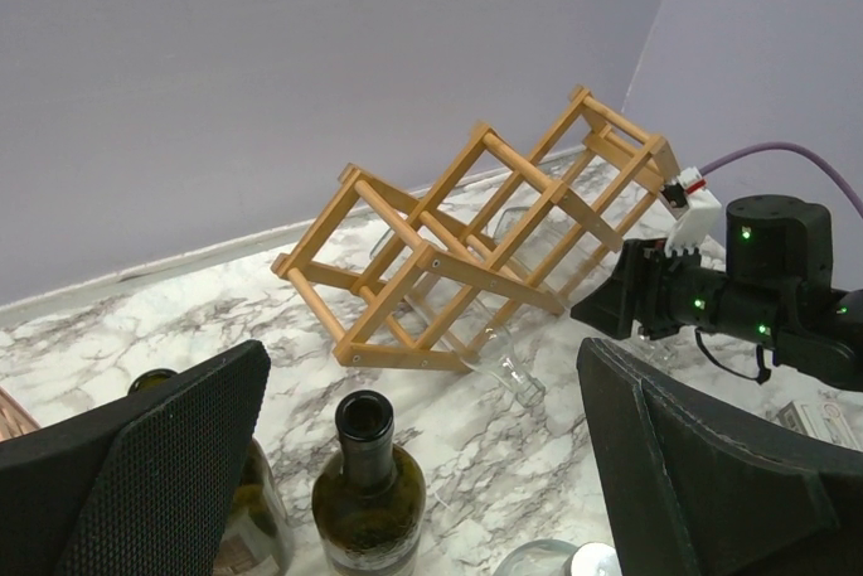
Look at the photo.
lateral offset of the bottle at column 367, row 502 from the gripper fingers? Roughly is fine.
left 41 mm
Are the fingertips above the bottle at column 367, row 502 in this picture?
yes
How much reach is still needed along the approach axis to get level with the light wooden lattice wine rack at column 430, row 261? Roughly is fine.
207 mm
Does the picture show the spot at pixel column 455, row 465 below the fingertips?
yes
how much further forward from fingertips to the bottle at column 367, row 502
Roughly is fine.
26 mm
